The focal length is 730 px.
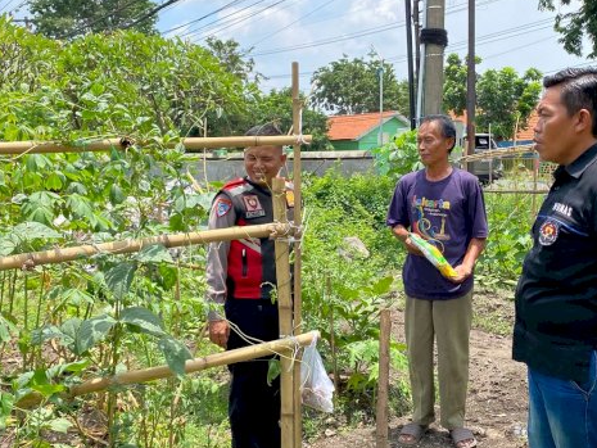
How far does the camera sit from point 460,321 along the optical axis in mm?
3607

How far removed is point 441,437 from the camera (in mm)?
3788

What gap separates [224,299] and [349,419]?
1.32m

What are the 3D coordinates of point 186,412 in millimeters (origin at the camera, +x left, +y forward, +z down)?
(585, 3872, 996)

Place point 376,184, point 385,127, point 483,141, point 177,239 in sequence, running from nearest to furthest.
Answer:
point 177,239 < point 376,184 < point 483,141 < point 385,127

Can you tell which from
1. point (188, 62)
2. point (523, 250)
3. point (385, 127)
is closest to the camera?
point (188, 62)

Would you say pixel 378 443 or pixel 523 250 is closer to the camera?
pixel 378 443

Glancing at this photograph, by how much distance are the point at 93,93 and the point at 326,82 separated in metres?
53.2

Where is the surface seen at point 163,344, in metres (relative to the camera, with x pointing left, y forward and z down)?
(0.33, 1.85, 0.30)

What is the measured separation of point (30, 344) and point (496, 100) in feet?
107

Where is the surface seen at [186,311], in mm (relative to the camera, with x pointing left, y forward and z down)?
(507, 3365, 399)

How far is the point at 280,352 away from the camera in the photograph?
93.5 inches

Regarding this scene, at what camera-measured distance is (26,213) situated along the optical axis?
211 cm

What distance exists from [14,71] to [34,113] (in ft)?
15.8

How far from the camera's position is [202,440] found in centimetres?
370

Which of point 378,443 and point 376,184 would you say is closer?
point 378,443

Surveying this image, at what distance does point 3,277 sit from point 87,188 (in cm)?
52

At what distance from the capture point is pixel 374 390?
13.7ft

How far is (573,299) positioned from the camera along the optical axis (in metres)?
2.09

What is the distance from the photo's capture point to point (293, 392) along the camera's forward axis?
2464 millimetres

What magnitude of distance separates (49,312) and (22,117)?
2.44 feet

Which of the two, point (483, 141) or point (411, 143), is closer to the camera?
point (411, 143)

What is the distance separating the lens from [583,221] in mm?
2058
